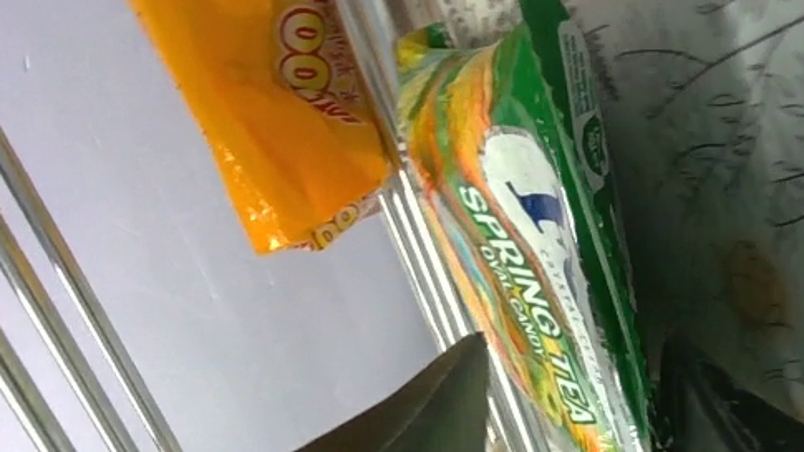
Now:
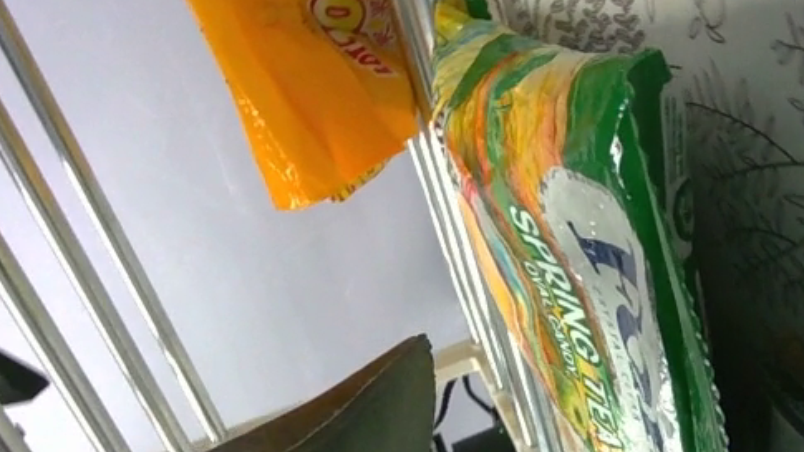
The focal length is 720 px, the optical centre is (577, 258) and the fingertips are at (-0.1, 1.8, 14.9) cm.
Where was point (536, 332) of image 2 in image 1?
[503, 324]
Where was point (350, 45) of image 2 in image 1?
[319, 100]
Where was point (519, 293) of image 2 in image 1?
[482, 287]
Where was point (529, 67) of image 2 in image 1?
[469, 59]
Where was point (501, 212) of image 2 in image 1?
[455, 199]
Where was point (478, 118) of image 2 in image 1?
[429, 117]
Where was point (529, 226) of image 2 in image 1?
[478, 202]
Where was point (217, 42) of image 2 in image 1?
[194, 98]
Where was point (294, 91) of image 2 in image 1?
[267, 140]
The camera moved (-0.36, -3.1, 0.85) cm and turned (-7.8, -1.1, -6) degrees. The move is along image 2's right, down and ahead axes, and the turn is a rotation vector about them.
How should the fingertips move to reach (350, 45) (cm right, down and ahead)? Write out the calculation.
Match in image 1: (319, 100)
Lens distortion: small
With the camera's turn undone = (319, 100) rotated by (7.8, 1.1, 6) degrees = (348, -32)
Parallax in y = -32 - 45 = -77 px
Pixels from centre = -32 - 258 = -290 px
Depth = (focal length · move down - pixels from centre · move ahead) / parallax = (720 · (-3.1) - (-290) · 0.85) / (-77) = (-2232 - (-246.5)) / (-77) = -1985.5 / (-77) = 25.8 cm
Right of the camera = (x - centre x) · depth / focal length = (350 - 577) · 25.8 / 720 = -8.1 cm
Down from the camera = (y - centre y) · depth / focal length = (45 - 258) · 25.8 / 720 = -7.6 cm
From the fingertips = (right, down, depth) - fingertips = (-8.1, -7.6, 25.8) - (-0.1, 1.8, 14.9) = (-8.0, -9.4, 10.9) cm
Is that point where the fingertips would close? no
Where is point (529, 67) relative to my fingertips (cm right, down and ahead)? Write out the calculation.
Match in image 1: (469, 59)
Lens distortion: small
With the camera's turn undone = (469, 59) rotated by (7.8, 1.1, 6) degrees = (506, -61)
Parallax in y = -61 - 67 = -128 px
Pixels from centre = -61 - 258 = -319 px
Depth = (focal length · move down - pixels from centre · move ahead) / parallax = (720 · (-3.1) - (-319) · 0.85) / (-128) = (-2232 - (-271.15)) / (-128) = -1960.85 / (-128) = 15.3 cm
Right of the camera = (x - centre x) · depth / focal length = (529 - 577) · 15.3 / 720 = -1.0 cm
Down from the camera = (y - centre y) · depth / focal length = (67 - 258) · 15.3 / 720 = -4.1 cm
From the fingertips = (right, down, depth) - fingertips = (-1.0, -4.1, 15.3) - (-0.1, 1.8, 14.9) = (-0.9, -5.9, 0.4) cm
Is that point where the fingertips would close? no
